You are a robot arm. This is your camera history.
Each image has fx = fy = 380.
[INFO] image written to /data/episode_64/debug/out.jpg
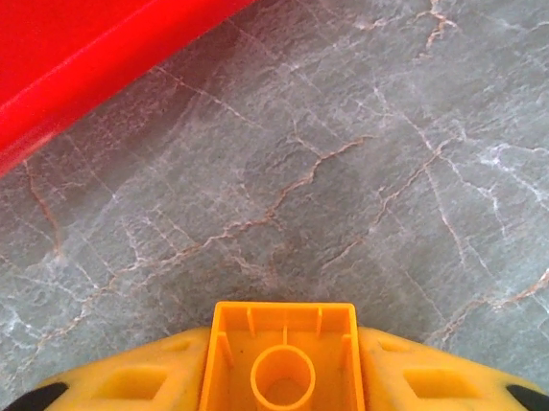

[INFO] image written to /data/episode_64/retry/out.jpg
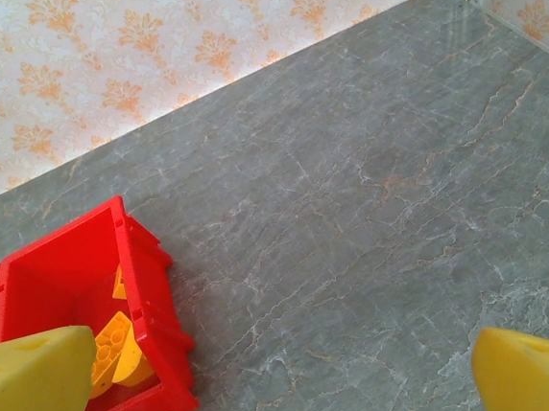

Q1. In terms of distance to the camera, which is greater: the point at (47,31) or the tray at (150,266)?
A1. That's the point at (47,31).

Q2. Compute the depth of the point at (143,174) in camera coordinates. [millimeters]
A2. The depth is 463 millimeters.

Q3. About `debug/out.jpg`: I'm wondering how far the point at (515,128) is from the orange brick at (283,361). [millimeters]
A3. Roughly 76 millimeters in a straight line.

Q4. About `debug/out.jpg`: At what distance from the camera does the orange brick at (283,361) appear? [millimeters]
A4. It's about 80 millimeters away.

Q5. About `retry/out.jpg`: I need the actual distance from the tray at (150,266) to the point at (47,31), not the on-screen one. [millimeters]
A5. Around 326 millimeters.

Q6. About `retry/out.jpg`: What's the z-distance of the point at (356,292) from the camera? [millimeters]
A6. I'd estimate 293 millimeters.

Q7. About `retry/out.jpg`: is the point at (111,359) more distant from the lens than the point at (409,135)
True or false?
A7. false

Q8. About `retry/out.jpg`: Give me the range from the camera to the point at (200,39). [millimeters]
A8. Maybe 491 millimeters.

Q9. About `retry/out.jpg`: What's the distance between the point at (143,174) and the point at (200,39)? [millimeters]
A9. Looks like 192 millimeters.

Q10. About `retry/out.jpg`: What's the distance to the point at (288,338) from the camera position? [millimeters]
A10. The point at (288,338) sits about 291 millimeters away.

